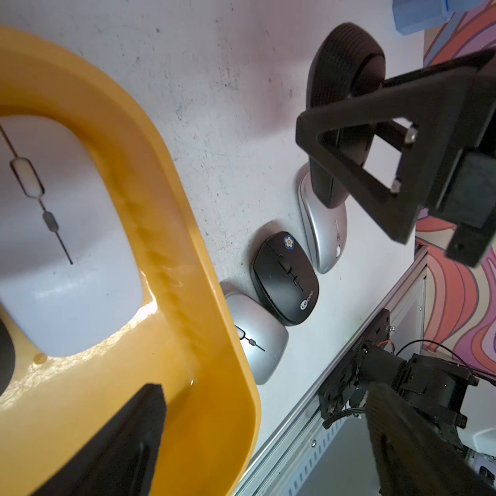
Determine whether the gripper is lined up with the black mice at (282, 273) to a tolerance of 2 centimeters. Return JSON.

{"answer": false}

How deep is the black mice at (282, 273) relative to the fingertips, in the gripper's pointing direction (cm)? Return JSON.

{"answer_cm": 14.4}

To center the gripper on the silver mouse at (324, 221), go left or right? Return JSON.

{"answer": "right"}

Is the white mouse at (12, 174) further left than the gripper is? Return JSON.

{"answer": true}

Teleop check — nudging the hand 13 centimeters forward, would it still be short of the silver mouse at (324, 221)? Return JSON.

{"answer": true}

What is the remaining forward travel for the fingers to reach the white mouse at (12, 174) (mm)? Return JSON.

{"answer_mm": 49}

